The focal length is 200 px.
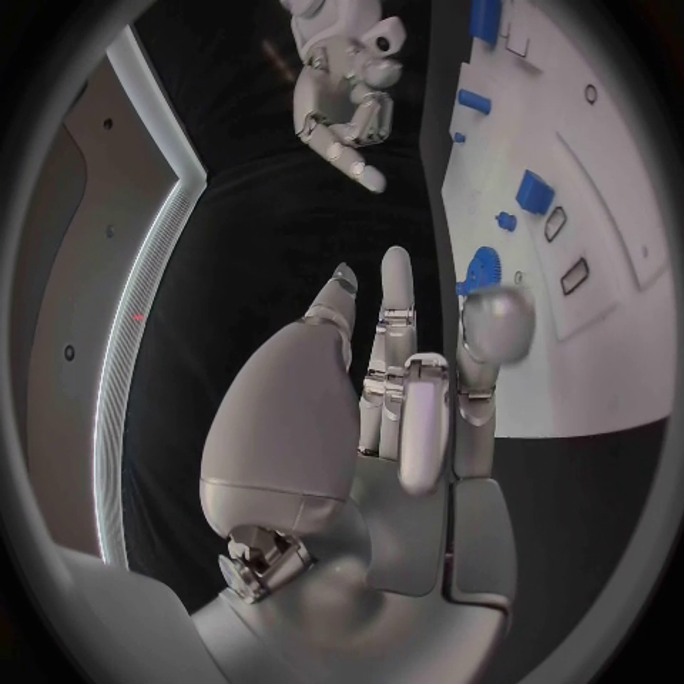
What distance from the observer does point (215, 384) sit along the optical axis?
56.6 cm

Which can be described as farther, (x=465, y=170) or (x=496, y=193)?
(x=465, y=170)

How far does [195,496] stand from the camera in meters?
0.487

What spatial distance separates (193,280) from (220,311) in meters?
0.309

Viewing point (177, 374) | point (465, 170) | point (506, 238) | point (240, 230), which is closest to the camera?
point (506, 238)

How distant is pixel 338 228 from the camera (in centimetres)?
73.3

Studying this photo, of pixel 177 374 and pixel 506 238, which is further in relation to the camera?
pixel 177 374

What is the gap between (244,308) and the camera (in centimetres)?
65.0

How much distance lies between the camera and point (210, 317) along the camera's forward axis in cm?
66.0

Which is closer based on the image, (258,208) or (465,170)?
(465,170)

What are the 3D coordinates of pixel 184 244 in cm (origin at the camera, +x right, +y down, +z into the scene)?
(-98.3, -48.9, 90.1)

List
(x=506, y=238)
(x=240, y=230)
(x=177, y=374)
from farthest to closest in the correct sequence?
(x=240, y=230)
(x=177, y=374)
(x=506, y=238)

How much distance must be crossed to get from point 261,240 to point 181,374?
0.556m

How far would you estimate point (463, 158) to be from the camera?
0.692ft

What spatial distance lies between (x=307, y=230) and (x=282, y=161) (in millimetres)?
586

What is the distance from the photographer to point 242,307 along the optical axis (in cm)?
65.3

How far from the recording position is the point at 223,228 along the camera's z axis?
2.814 feet

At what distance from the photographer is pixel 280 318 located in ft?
2.065

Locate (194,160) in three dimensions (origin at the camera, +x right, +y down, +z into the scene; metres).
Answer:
(-1.118, -1.099, 0.941)

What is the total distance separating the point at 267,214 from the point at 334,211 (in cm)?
33.7

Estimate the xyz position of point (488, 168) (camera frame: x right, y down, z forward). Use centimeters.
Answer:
(17.6, -17.0, 15.9)

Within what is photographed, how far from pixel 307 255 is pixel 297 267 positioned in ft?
0.175

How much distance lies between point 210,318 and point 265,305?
0.254 meters
